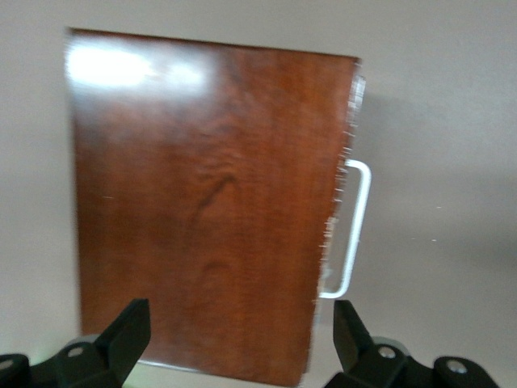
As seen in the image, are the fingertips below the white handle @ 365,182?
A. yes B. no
A
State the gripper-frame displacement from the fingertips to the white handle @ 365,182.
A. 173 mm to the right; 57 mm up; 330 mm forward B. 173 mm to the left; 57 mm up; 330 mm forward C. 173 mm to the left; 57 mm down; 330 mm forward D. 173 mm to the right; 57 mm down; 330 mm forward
A
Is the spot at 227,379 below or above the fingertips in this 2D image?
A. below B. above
A
